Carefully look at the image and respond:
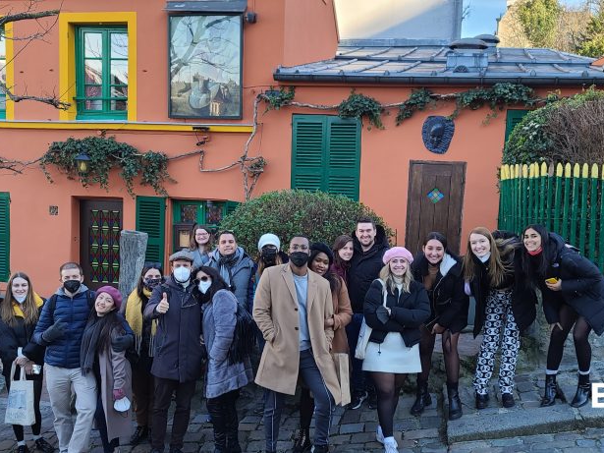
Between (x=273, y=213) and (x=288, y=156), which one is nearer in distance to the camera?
(x=273, y=213)

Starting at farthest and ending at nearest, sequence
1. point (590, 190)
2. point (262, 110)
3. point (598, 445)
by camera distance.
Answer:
1. point (262, 110)
2. point (590, 190)
3. point (598, 445)

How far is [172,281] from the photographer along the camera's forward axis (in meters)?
5.46

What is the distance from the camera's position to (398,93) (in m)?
9.98

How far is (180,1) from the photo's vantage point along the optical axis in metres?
10.4

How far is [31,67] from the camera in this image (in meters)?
11.1

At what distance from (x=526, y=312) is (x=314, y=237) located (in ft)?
7.19

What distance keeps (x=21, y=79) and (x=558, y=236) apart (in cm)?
910

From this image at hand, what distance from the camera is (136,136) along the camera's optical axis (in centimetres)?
1089

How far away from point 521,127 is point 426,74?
2652 mm

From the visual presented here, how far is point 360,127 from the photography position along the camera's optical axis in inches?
401

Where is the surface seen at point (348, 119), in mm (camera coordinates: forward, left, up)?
(10196, -690, 1601)

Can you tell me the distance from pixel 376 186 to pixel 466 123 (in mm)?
1579

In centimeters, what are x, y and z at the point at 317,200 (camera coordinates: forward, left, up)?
(712, -16, 27)

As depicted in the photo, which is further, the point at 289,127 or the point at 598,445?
the point at 289,127

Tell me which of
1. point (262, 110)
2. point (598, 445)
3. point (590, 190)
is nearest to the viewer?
point (598, 445)

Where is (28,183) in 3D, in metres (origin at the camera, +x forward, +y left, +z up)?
(11.26, 4.53, 0.72)

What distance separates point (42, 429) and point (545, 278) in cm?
476

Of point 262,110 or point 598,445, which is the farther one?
point 262,110

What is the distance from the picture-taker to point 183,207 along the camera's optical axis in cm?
1111

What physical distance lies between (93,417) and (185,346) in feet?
3.41

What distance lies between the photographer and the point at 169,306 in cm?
536

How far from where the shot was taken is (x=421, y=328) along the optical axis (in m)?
5.66
